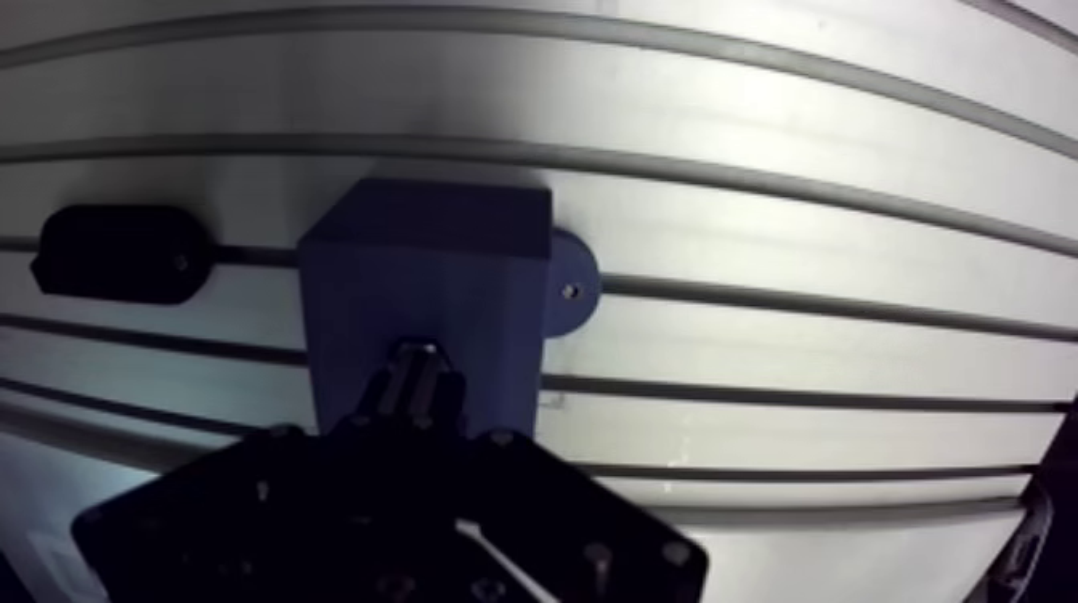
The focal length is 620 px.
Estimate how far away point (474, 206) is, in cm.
20.6
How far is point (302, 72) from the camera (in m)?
0.210
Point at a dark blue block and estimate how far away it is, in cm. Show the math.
Location: (424, 254)
Edge pixels: (303, 304), (542, 307)
Size in pixels = √((542 - 303)² + (307 - 304)²) = 239 px
Actual size ≈ 7.2 cm
Depth = focal length · actual size / size in pixels = 620 · 7.2 / 239 = 18.7 cm
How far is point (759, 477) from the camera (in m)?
0.302
